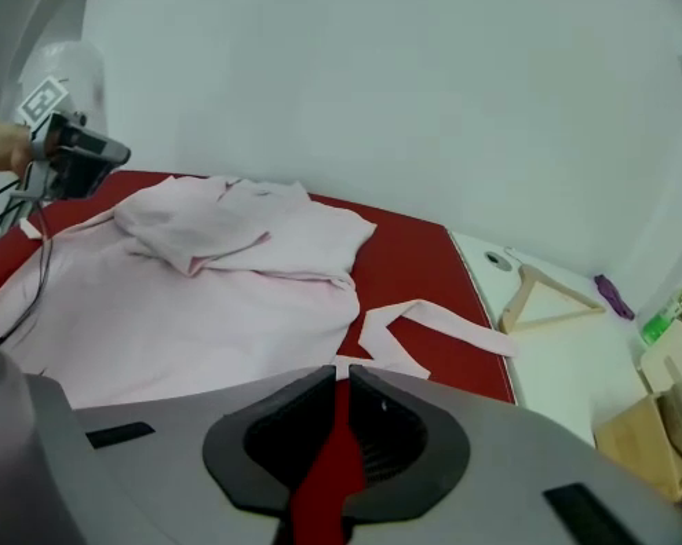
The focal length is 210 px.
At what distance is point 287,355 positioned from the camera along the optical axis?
0.497 feet

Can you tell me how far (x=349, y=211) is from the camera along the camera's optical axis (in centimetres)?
39.9

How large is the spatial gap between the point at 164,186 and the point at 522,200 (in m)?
0.857

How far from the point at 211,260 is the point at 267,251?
0.239 feet

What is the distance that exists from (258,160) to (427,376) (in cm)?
56.2

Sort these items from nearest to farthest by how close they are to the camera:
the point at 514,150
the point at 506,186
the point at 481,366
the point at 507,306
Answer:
the point at 481,366, the point at 507,306, the point at 514,150, the point at 506,186

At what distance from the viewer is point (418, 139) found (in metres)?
0.380

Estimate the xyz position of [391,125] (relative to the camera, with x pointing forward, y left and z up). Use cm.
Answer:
(37.5, -10.8, 30.7)

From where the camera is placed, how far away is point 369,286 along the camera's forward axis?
0.257m

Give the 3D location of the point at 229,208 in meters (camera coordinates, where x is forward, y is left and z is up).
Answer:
(0.369, 0.219, 0.125)

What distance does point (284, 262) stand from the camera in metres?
0.252

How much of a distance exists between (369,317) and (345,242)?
12.8 cm

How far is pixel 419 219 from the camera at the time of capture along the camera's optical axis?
46.8 centimetres

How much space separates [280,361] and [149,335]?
126 millimetres

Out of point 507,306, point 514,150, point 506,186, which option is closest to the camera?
point 507,306

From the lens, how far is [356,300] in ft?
0.714

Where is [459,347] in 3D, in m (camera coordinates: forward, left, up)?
(0.202, -0.128, -0.081)

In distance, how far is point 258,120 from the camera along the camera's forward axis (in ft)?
1.345

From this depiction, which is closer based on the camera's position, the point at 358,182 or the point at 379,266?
the point at 379,266

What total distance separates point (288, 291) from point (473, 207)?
0.462m

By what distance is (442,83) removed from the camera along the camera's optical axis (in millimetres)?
301

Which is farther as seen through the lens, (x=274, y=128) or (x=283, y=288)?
(x=274, y=128)

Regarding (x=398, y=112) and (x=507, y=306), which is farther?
(x=398, y=112)
